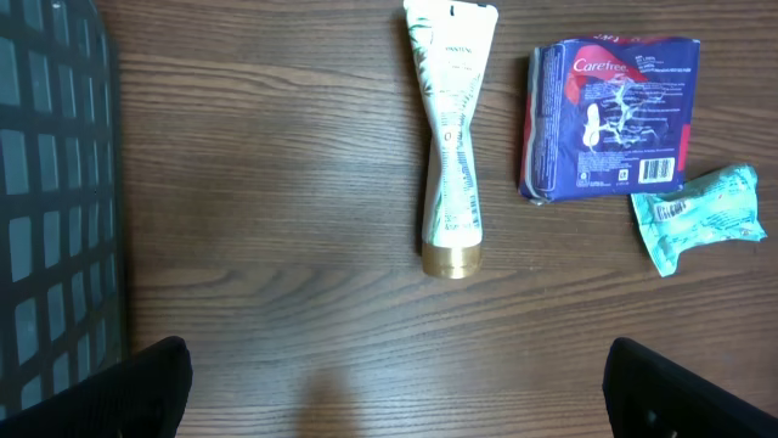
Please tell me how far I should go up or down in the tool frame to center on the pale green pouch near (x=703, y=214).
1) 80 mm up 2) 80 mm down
2
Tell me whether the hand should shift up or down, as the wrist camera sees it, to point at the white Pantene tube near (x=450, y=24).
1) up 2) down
1
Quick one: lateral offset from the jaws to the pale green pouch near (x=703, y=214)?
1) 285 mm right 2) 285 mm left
1
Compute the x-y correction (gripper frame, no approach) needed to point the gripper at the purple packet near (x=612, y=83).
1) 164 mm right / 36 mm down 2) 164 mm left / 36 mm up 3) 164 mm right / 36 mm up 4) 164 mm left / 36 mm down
3
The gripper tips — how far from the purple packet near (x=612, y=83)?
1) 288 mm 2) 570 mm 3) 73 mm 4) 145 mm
1
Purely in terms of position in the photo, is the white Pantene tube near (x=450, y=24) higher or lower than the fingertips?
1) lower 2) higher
2
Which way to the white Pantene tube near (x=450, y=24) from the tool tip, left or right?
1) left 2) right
2
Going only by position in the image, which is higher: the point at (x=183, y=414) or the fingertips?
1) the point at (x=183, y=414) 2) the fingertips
2
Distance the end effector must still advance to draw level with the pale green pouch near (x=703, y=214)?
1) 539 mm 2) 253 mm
2
